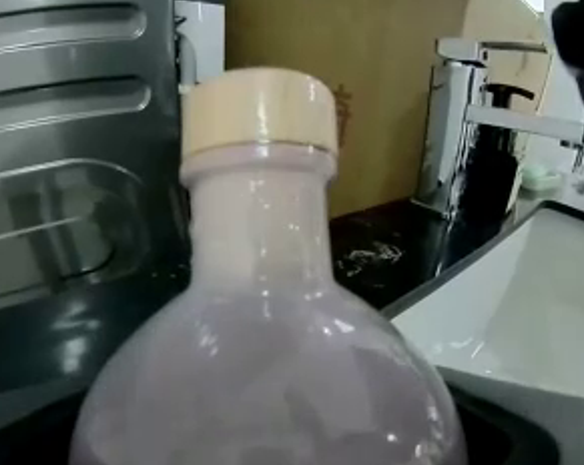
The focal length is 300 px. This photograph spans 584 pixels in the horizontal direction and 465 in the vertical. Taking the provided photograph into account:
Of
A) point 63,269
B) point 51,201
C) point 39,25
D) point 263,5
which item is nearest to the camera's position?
point 39,25

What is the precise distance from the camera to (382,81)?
1.181ft

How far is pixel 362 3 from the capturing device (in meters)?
0.338

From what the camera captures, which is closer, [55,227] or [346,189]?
[55,227]

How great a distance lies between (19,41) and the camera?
0.232 m

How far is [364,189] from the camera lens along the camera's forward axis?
1.419 ft

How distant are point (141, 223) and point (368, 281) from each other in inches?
13.96

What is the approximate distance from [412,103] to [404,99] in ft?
0.039

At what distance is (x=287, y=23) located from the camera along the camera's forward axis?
1.451 ft

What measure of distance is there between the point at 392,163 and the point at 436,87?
5.24 inches

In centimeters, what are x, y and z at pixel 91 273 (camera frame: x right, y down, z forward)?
(-29.8, 6.4, 39.6)

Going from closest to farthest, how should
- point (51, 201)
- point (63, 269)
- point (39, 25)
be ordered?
point (39, 25), point (51, 201), point (63, 269)

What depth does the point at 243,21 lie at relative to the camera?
0.531m

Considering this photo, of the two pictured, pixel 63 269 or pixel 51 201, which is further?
pixel 63 269

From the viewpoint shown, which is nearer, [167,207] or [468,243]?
[468,243]

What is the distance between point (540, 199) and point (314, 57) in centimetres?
39.7

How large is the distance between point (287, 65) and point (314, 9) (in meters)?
0.104

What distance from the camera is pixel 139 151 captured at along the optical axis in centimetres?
37.7

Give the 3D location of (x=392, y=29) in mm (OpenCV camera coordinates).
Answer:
(128, -250, 326)

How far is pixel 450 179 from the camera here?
0.285 metres

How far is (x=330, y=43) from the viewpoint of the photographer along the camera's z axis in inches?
15.61

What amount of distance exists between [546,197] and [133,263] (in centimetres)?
63.5

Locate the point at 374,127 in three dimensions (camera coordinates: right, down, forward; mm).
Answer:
(112, -141, 390)
